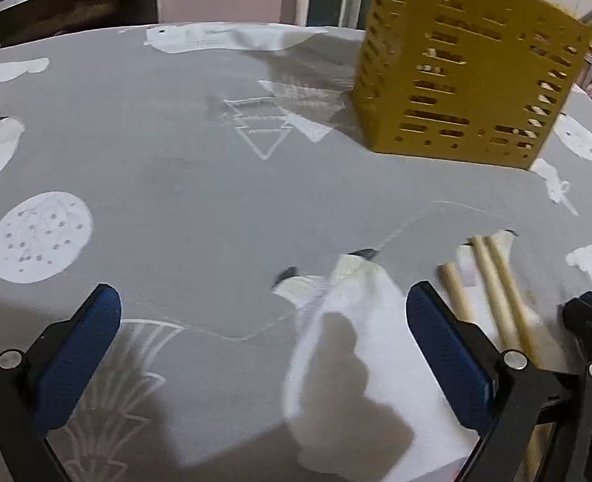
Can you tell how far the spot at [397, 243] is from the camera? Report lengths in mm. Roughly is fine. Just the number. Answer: 177
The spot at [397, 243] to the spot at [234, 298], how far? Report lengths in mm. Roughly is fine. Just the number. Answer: 87
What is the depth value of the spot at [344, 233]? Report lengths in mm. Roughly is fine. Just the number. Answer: 176
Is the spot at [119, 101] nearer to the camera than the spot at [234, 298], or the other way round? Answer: spot at [234, 298]
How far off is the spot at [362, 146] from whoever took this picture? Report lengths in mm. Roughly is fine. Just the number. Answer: 221
